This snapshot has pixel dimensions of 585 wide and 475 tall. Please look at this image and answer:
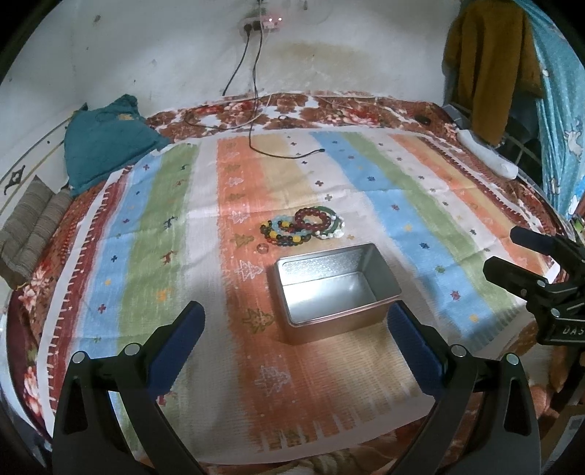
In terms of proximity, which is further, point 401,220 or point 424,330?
point 401,220

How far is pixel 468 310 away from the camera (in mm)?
284

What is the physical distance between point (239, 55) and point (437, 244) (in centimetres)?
106.9

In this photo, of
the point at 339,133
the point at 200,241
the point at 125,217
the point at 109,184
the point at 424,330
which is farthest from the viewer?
the point at 339,133

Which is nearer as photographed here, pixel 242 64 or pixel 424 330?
pixel 424 330

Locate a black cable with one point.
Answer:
(276,156)

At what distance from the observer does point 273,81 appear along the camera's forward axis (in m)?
0.874

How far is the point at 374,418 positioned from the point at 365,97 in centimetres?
126.5

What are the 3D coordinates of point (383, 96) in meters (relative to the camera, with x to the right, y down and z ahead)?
(0.490, -0.816, 1.007)

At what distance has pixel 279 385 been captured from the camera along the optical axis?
221mm

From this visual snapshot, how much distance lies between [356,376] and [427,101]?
1.525 metres

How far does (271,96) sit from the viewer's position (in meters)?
0.888

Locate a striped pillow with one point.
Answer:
(33,226)

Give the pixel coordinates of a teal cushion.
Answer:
(105,138)

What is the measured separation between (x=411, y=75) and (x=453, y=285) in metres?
1.254

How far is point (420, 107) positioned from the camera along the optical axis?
961 millimetres

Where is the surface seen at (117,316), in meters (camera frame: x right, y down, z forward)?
(-0.280, 0.119, 0.255)

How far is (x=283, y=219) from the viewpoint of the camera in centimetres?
42.4

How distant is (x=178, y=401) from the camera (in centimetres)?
18.8

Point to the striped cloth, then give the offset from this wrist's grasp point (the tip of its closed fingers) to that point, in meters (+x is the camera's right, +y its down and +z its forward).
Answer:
[402,189], offset (0.269, -0.165, 0.386)

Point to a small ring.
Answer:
(263, 248)

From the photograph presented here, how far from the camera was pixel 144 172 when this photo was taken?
1.741 ft
